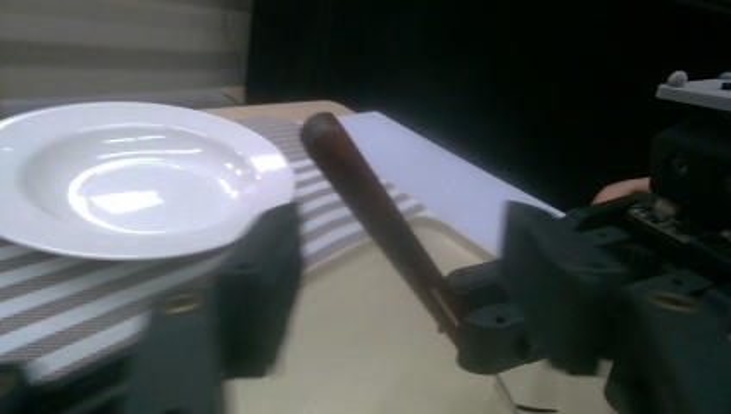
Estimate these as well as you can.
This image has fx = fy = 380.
(1) Where is the brown wooden handle located with respect to the camera? Answer as x, y, z in cm, with axes x right, y down, z forward.
Solution: (-0.9, -1.5, 9.0)
